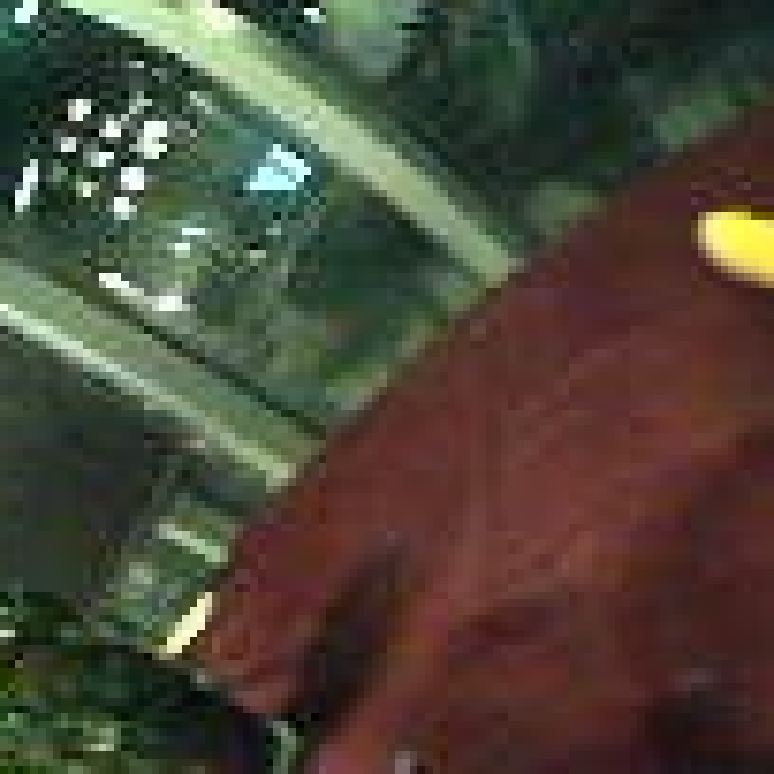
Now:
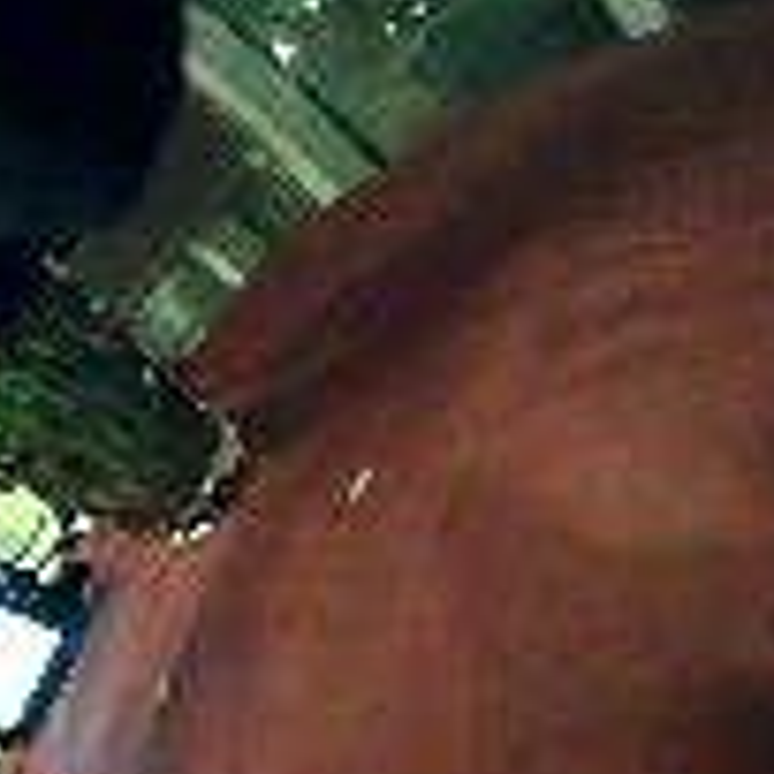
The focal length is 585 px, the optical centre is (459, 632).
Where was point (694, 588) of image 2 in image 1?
out of view
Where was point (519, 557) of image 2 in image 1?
out of view
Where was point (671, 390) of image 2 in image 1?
[563, 686]
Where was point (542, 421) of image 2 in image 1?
[502, 712]
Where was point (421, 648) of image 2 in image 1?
out of view
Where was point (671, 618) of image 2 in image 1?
out of view
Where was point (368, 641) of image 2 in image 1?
out of view
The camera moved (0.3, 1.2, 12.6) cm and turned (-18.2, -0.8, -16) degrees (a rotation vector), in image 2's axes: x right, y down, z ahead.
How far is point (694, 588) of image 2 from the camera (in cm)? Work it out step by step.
In image 1: out of view, so can't triangulate
Depth ≈ 10.0 cm
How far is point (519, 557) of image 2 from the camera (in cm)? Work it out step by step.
In image 1: out of view, so can't triangulate
Depth ≈ 13.3 cm
